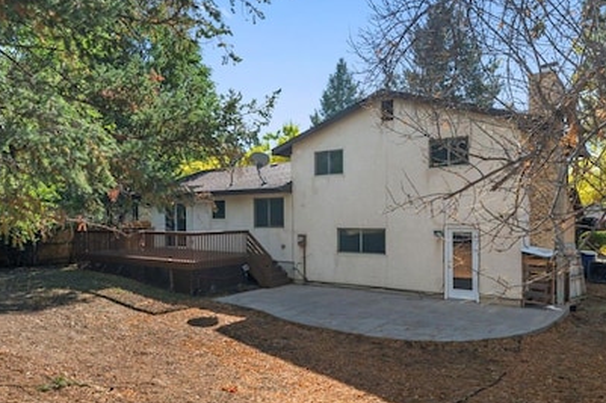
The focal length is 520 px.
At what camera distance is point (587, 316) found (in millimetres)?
12301

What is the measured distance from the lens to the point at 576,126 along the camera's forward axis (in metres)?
3.63

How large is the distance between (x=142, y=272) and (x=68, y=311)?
4.89 m

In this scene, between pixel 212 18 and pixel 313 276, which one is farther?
pixel 313 276

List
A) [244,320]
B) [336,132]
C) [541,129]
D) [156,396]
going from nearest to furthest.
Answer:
[541,129] < [156,396] < [244,320] < [336,132]

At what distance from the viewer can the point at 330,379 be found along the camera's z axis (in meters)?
7.65

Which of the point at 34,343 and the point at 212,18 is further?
the point at 34,343

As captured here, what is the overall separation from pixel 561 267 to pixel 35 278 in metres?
14.6

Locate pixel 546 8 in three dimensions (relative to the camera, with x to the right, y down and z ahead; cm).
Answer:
(194, -155, 425)

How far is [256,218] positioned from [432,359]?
32.7ft

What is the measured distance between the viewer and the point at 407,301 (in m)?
13.2

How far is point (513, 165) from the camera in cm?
388

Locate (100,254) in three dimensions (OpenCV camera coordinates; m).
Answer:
(-6.80, 1.77, 17.24)

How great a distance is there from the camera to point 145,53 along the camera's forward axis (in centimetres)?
730

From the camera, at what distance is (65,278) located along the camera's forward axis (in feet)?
48.3

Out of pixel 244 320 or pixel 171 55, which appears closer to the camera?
pixel 171 55

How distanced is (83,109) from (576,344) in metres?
9.36

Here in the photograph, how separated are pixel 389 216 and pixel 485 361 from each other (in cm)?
624

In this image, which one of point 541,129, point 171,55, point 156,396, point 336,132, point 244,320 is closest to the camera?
point 541,129

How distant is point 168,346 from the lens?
9083mm

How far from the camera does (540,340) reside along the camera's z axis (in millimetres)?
9984

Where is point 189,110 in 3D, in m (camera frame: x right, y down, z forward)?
(-1.53, -1.22, 6.96)

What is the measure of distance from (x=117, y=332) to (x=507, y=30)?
8.50 metres
